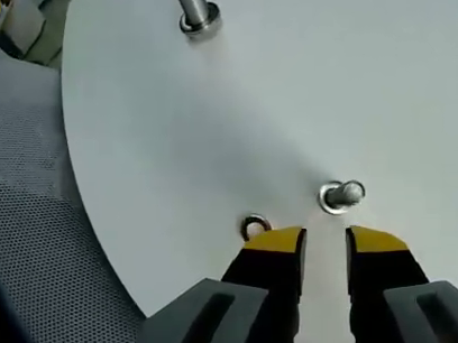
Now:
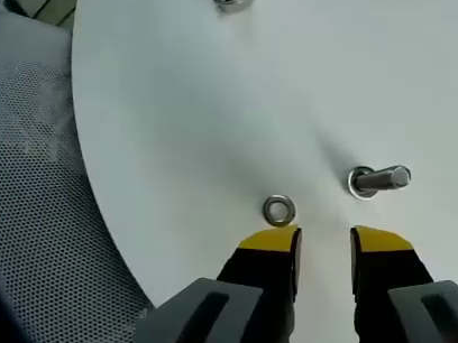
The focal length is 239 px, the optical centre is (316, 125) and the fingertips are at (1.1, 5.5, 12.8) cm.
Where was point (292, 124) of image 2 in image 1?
[263, 145]
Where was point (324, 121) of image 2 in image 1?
[295, 139]
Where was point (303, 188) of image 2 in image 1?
[278, 206]
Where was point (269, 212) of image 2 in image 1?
[247, 231]
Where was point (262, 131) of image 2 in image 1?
[235, 154]
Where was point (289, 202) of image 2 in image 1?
[266, 221]
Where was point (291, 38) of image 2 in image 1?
[258, 60]
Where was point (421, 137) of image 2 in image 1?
[398, 143]
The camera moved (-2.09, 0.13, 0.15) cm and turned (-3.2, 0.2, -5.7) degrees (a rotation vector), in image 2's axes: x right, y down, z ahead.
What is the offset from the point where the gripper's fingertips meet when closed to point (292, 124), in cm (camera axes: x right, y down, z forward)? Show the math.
Match in image 1: (263, 145)
Lens distortion: small
With the camera's turn undone = (263, 145) rotated by (3.2, -0.2, 5.7) degrees = (261, 126)
Disparity in x = 261 - 292 = -31 px
Pixels from centre = 261 - 316 = -55 px
Depth = (focal length · move right - pixels from centre · move ahead) / disparity = (239 · (-2.09) - (-55) · 0.15) / (-31) = (-499.51 - (-8.25)) / (-31) = -491.26 / (-31) = 15.8 cm
Right of the camera = (x - centre x) · depth / focal length = (292 - 316) · 15.8 / 239 = -1.6 cm
Down from the camera = (y - centre y) · depth / focal length = (124 - 125) · 15.8 / 239 = -0.1 cm
Offset = (right, down, depth) - fingertips = (-1.6, -0.1, 15.8) - (1.1, 5.5, 12.8) = (-2.7, -5.6, 3.0) cm
Would closing now pinch that exact spot? no
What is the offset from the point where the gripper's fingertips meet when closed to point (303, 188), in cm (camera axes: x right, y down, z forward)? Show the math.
Match in image 1: (278, 206)
Lens distortion: too large to triangulate
Estimated depth ≈ 14.2 cm
Right of the camera = (x - centre x) · depth / focal length = (303 - 316) · 14.2 / 239 = -0.8 cm
Down from the camera = (y - centre y) · depth / focal length = (188 - 125) · 14.2 / 239 = 3.7 cm
Offset = (right, down, depth) - fingertips = (-0.8, 3.7, 14.2) - (1.1, 5.5, 12.8) = (-1.9, -1.8, 1.4) cm
Would closing now pinch that exact spot? maybe
